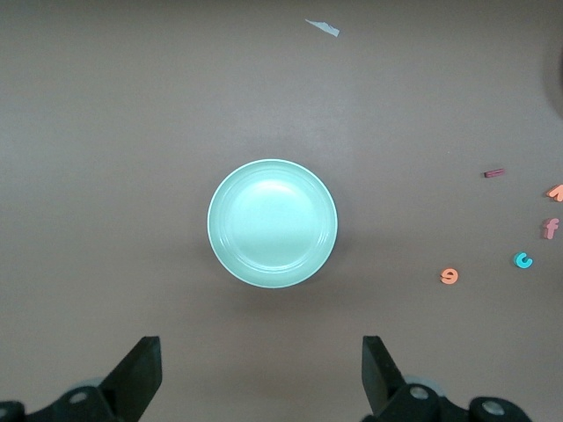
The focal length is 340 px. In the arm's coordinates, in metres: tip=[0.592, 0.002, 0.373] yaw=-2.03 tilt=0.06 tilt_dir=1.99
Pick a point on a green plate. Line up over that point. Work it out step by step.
Green plate: at (273, 221)
Where the gripper would land: (287, 222)
Offset right in the image ≈ -0.022 m
Offset up in the image ≈ 0.001 m
Image right, in the arm's axes = (cos(yaw), sin(yaw)) = (cos(-2.03), sin(-2.03)) = (-0.443, -0.896)
Image up, in the arm's axes = (-sin(yaw), cos(yaw)) = (0.896, -0.443)
Move = offset right · image right + offset up · image up = -0.022 · (-0.443, -0.896) + 0.001 · (0.896, -0.443) = (0.011, 0.019) m
New position = tip + move = (0.592, 0.002) + (0.011, 0.019) = (0.603, 0.021) m
Length of the move = √(0.011² + 0.019²) = 0.022 m
Lined up already (within 0.02 m)? 0.022 ≥ 0.02, so no
